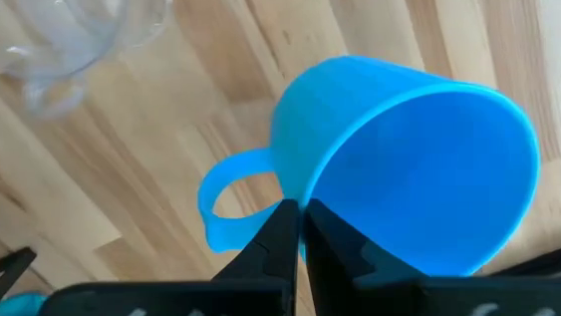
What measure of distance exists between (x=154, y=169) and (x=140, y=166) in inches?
0.41

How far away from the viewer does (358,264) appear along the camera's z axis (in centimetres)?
6.4

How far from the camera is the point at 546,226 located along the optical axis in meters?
0.292

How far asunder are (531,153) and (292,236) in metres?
0.092

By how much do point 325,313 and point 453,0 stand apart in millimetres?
211

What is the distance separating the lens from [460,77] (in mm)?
227

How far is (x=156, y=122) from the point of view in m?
0.225

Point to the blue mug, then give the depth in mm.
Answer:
(396,167), 156 mm

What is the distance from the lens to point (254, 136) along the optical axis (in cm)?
23.5

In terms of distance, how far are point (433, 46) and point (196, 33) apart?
155mm

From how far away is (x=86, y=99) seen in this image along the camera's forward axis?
21.4 centimetres

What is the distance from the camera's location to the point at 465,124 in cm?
13.0

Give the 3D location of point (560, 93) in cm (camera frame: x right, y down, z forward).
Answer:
(20.2, -4.7, 23.8)

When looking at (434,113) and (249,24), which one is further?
(249,24)

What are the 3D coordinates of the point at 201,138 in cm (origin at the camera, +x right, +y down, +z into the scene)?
(-5.7, -1.4, 23.2)

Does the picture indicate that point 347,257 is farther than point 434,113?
No

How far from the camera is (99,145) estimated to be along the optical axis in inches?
9.00
